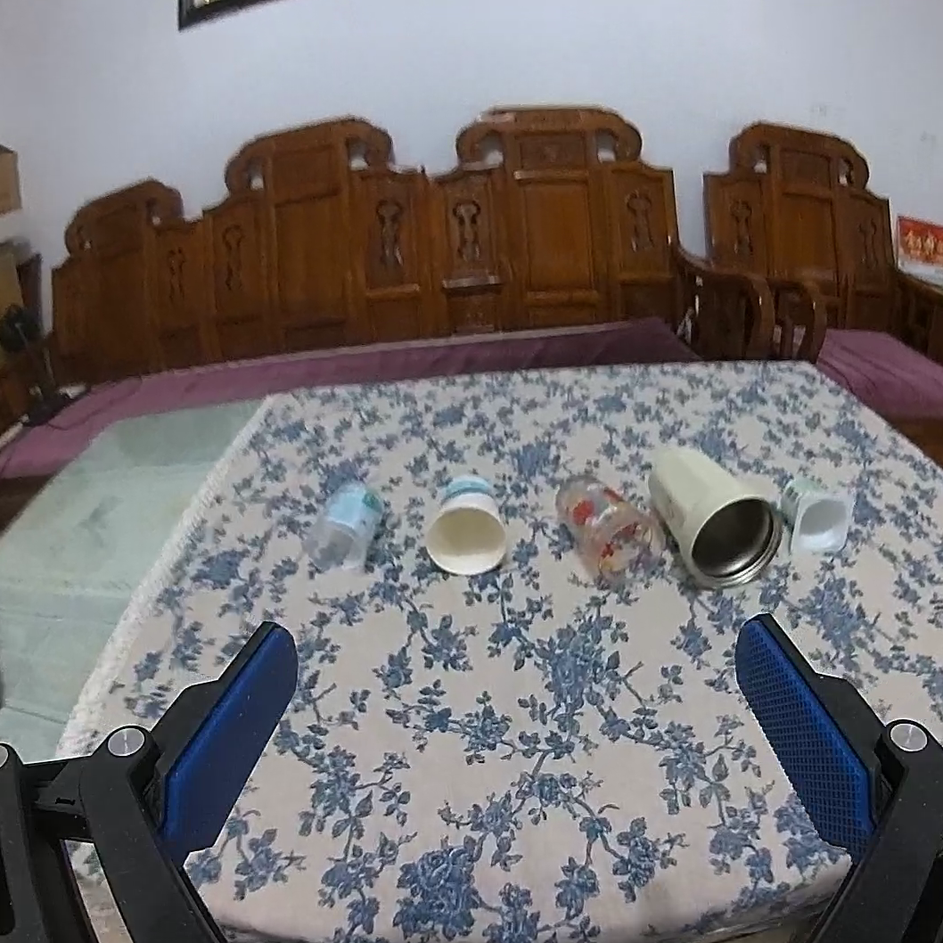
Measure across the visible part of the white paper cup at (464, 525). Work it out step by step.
Physical size ≈ 6.9 cm
Opposite edges: (426, 537), (500, 516)
Apparent size = √((500 − 426)² + (537 − 516)²) = 77 px
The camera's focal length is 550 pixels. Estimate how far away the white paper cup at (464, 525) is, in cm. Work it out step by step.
Depth = focal length × physical size / apparent size = 550 × 6.9 / 77 = 49.3 cm
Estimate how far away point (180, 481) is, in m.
0.656
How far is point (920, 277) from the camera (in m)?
1.353
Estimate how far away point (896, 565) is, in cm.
45.0
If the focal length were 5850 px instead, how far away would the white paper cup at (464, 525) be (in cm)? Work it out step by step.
Depth = focal length × physical size / apparent size = 5850 × 6.9 / 77 = 524.2 cm
